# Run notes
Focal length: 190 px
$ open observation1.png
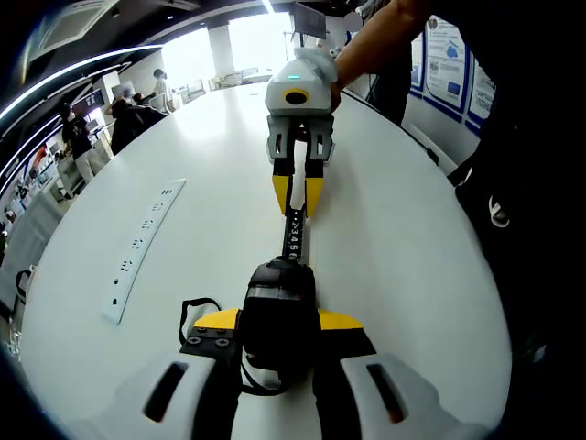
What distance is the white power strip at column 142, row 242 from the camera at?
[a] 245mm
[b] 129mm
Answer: [a] 245mm
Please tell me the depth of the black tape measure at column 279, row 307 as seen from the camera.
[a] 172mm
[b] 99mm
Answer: [b] 99mm
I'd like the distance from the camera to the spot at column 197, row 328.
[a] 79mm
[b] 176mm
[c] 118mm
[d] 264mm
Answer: [a] 79mm
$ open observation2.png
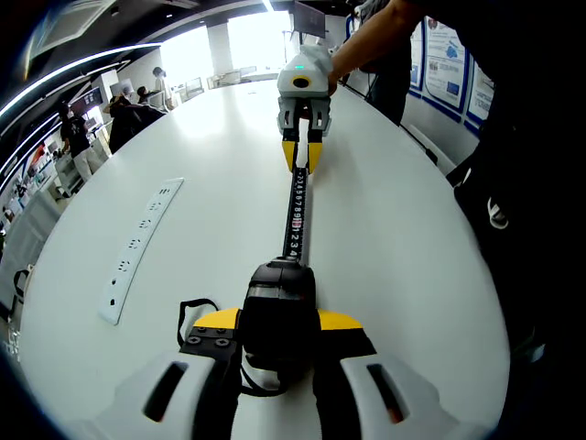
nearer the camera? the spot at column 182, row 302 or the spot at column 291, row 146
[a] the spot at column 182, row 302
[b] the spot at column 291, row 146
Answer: [a] the spot at column 182, row 302
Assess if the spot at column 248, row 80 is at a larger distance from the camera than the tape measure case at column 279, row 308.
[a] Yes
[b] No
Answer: [a] Yes
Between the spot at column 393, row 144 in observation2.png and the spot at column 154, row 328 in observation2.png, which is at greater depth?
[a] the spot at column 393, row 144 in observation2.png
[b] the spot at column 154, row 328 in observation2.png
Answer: [a] the spot at column 393, row 144 in observation2.png
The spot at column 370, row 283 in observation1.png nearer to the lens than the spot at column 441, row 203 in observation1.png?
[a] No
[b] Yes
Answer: [b] Yes
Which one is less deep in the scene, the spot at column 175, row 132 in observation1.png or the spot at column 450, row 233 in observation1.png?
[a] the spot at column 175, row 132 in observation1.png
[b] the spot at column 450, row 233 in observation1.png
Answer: [b] the spot at column 450, row 233 in observation1.png
